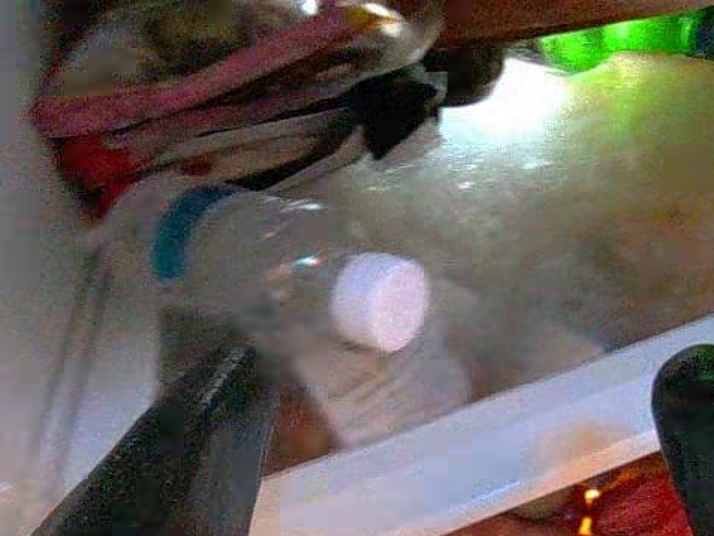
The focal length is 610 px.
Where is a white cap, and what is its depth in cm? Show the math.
Position in the image: (382, 291)
Endpoints: (335, 287), (425, 313)
Size in pixels = √((425 - 335)² + (313 - 287)²) = 94 px
Actual size ≈ 2.8 cm
Distance from the camera = focal length · actual size / size in pixels = 610 · 2.8 / 94 = 18.2 cm
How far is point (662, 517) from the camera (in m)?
0.339
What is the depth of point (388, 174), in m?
0.401
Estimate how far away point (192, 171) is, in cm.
35.2
